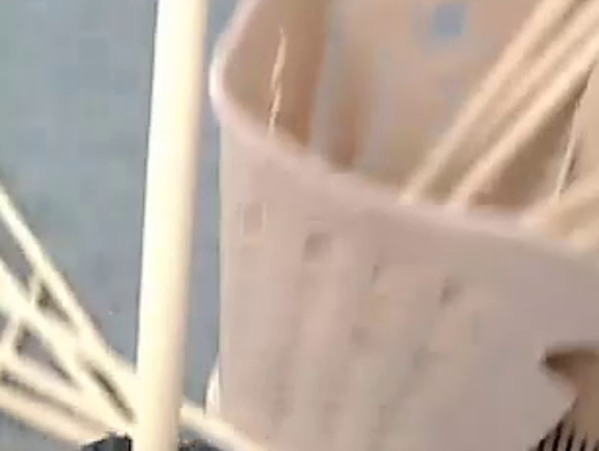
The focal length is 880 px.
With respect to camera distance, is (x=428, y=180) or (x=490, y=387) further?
(x=428, y=180)

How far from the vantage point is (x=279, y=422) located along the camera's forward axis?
10.96 inches

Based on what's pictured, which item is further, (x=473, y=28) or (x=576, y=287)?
(x=473, y=28)

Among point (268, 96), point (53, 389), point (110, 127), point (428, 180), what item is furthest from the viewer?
point (110, 127)

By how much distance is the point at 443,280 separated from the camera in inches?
7.26

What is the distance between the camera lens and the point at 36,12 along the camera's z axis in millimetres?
402

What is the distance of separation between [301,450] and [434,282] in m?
0.125

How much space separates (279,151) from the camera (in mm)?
168

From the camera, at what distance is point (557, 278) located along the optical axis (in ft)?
0.561

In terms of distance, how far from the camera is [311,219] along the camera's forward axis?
7.13 inches

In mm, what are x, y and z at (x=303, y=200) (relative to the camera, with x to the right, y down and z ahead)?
(1, -5, 176)

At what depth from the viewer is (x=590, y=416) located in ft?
0.753

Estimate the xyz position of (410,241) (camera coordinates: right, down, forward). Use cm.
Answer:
(2.2, 0.3, 17.6)

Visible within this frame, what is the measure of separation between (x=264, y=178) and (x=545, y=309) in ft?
0.205

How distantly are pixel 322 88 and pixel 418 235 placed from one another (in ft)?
0.287

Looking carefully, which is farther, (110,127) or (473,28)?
(110,127)

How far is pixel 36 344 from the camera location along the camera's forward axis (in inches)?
12.30

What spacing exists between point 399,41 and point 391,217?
7.6 centimetres

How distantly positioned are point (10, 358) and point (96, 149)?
10.2 cm

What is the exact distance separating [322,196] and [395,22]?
74 millimetres

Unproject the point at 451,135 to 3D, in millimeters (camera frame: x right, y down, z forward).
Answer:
(41, -24, 249)

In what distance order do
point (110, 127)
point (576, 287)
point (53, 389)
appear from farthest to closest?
point (110, 127), point (53, 389), point (576, 287)

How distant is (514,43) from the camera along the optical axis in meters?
0.222
